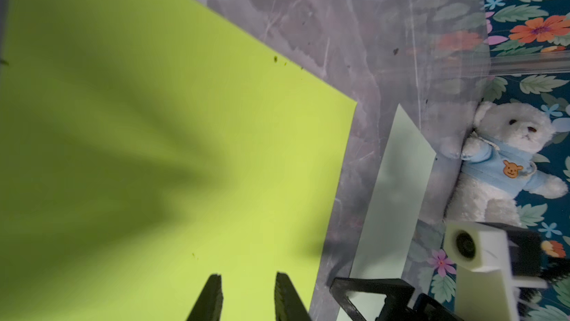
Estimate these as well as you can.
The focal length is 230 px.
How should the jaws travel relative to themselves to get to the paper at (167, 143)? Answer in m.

left by 0.039 m; up by 0.044 m; forward by 0.035 m

